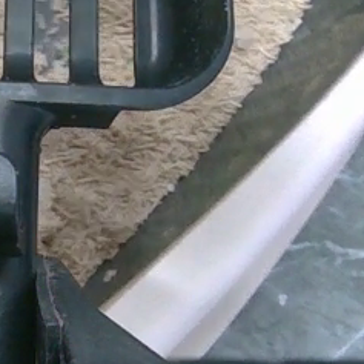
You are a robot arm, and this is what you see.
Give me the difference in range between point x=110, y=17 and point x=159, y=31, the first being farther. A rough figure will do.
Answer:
11cm
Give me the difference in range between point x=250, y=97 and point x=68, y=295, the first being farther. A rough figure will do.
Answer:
18cm
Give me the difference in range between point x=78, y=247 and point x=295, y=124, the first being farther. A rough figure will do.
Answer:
6cm
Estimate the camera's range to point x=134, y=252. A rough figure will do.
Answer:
25cm
